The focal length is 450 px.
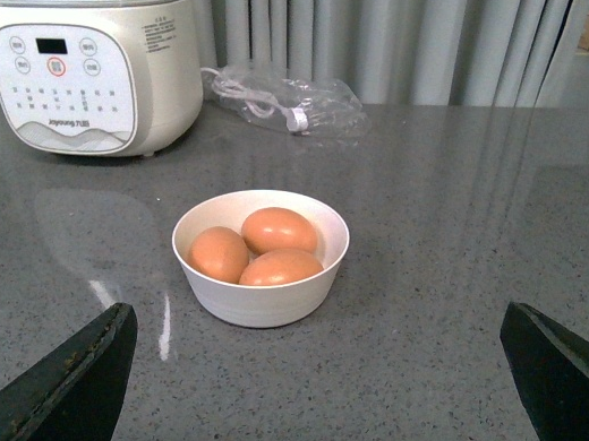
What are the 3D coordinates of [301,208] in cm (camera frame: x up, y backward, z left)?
(0.9, -34.7, -0.5)

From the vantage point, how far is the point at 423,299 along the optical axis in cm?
32.3

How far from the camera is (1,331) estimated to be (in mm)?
283

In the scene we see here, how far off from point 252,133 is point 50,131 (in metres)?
0.24

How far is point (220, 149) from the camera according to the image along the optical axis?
54.8cm

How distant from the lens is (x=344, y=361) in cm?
27.2

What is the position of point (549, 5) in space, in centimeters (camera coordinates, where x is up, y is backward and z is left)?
(30.7, -64.9, -36.3)

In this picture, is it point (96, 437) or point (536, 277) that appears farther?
point (536, 277)

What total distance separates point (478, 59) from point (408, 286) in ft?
1.68

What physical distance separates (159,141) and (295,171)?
0.515 ft

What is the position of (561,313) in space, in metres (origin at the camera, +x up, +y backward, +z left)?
(-0.064, -0.314, -0.182)

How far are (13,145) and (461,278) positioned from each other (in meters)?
0.54

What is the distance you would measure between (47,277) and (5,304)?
1.36 inches

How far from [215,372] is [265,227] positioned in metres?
0.11

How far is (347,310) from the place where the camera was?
31.0cm

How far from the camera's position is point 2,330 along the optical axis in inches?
11.17

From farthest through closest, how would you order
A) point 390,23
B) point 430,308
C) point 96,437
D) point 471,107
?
1. point 471,107
2. point 390,23
3. point 430,308
4. point 96,437

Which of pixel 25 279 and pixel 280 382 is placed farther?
pixel 25 279

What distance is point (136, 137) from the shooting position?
47.0cm

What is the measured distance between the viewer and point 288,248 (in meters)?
0.32

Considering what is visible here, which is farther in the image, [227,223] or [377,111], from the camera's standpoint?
[377,111]

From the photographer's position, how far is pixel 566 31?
2.208ft

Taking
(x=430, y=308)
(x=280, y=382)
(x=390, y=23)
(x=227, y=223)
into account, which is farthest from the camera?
(x=390, y=23)
